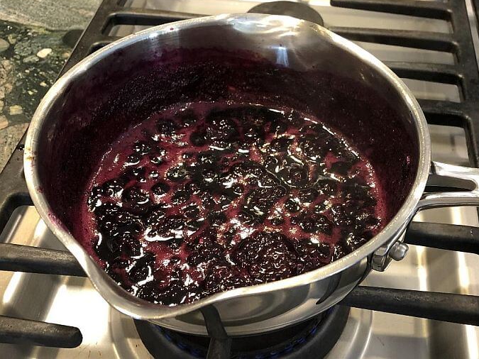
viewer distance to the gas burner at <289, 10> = 0.531 meters
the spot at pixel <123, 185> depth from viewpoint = 0.437 meters
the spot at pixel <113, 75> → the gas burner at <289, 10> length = 0.152 meters
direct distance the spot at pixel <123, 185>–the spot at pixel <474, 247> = 0.195 meters
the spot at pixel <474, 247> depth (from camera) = 0.402 meters
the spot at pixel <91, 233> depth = 0.411 meters
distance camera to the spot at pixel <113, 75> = 0.431 meters
